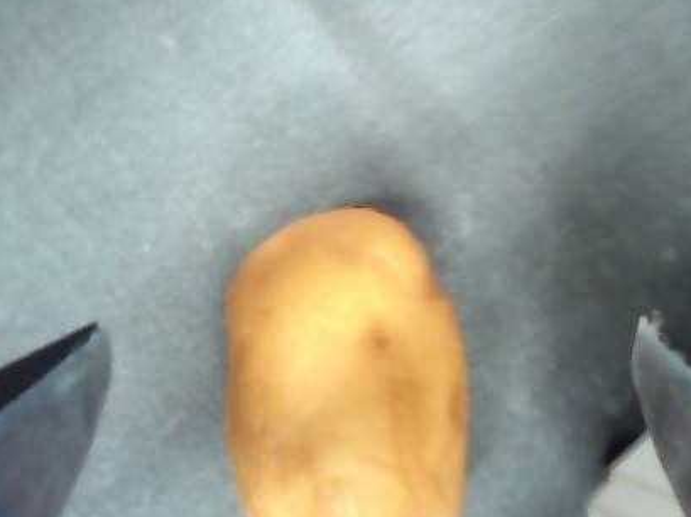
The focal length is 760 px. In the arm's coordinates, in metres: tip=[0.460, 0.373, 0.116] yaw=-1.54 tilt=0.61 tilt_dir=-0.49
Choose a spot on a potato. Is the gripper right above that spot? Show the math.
Potato: pixel (347, 409)
Spot straight below the gripper: (326, 334)
Error right in the picture ≈ 0.004 m
Error up in the picture ≈ -0.015 m
Picture right, in the arm's axes = (cos(yaw), sin(yaw)) = (cos(-1.54), sin(-1.54)) = (0.031, -1.000)
Picture up, in the arm's axes = (-sin(yaw), cos(yaw)) = (1.000, 0.031)
Move = error right × picture right + error up × picture up = 0.004 × (0.031, -1.000) + (-0.015) × (1.000, 0.031) = (-0.015, -0.004) m
Target = tip + move = (0.460, 0.373) + (-0.015, -0.004) = (0.445, 0.369) m
Distance to move = √((-0.015)² + (-0.004)²) = 0.016 m
Lined up (within 0.02 m)? 0.016 < 0.02, so yes
